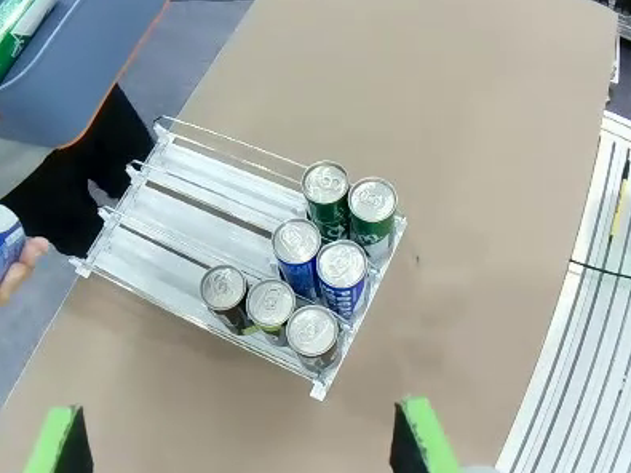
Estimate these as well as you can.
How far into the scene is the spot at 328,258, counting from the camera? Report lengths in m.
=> 0.579
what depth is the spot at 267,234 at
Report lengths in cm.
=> 74.7
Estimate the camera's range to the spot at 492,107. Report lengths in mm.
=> 802
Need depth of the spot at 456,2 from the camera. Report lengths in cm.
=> 88.6
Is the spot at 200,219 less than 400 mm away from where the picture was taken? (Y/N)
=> N
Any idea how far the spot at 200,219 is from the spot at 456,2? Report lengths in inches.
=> 21.7
